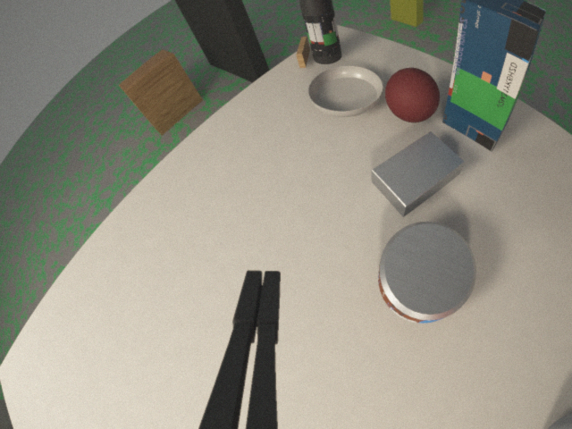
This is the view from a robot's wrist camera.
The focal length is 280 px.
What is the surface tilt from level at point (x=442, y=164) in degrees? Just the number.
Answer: 0
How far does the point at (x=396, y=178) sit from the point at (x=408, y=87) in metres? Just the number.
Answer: 0.104
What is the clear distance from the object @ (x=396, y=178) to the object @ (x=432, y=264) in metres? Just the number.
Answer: 0.021
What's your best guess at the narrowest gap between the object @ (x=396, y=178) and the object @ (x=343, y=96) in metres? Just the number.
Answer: 0.080
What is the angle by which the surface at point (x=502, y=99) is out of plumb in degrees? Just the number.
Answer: 0
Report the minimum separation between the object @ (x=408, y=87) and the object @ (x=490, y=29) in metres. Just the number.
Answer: 0.008
